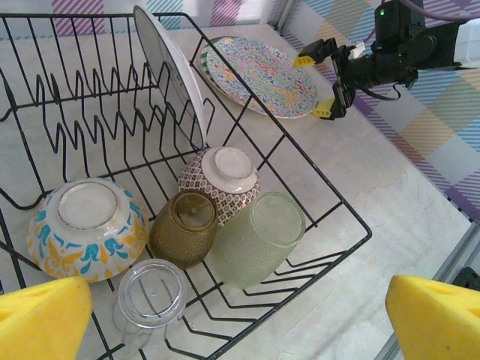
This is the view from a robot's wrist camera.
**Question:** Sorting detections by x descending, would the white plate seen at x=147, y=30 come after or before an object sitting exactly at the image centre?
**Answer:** After.

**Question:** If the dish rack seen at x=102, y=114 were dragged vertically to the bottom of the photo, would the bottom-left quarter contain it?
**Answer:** Yes.

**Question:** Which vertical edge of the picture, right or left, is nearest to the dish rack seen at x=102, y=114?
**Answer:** Left.

